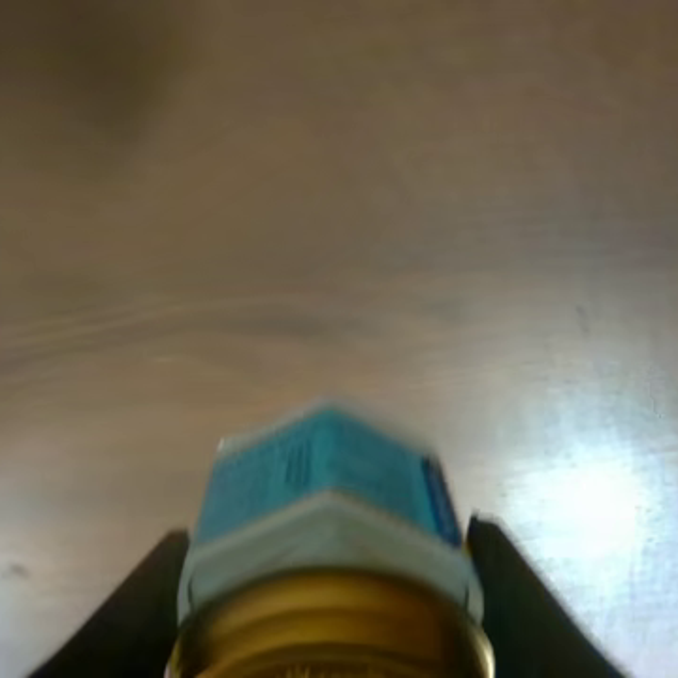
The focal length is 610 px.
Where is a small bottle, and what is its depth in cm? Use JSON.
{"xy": [330, 590], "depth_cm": 7.1}
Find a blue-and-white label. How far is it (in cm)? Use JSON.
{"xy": [326, 452], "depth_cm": 9.1}
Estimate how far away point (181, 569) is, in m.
0.078
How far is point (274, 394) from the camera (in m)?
0.243
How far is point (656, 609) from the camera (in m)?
0.263
